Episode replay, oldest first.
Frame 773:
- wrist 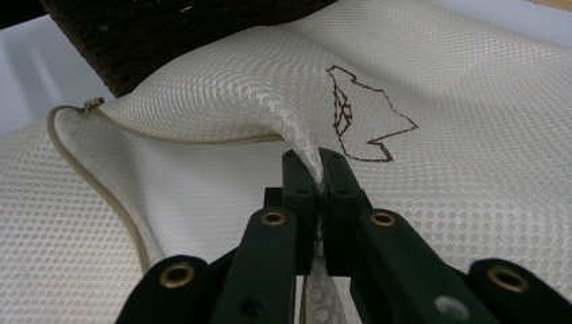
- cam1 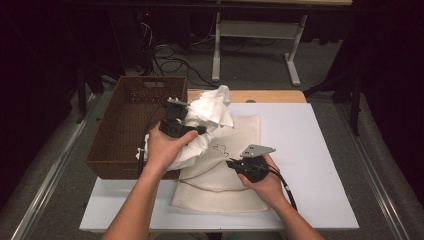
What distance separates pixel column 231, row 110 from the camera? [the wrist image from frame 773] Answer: approximately 13.9 cm
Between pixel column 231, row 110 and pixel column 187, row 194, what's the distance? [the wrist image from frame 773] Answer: approximately 6.0 cm
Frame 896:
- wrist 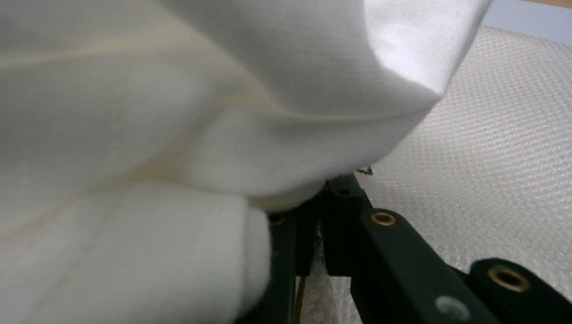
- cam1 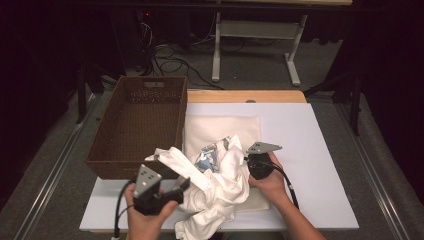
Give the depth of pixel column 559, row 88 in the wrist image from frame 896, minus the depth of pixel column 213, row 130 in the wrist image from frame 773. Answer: 3.8 cm
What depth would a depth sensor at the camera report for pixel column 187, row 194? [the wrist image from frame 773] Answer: approximately 16.7 cm
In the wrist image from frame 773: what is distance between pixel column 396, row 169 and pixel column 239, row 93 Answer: approximately 9.0 cm
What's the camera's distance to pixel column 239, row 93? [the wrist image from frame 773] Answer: approximately 12.7 cm
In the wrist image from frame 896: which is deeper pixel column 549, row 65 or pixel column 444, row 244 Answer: pixel column 549, row 65
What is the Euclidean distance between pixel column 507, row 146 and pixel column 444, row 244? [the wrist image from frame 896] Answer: approximately 8.7 cm
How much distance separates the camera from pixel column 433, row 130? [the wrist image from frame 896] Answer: approximately 18.9 cm
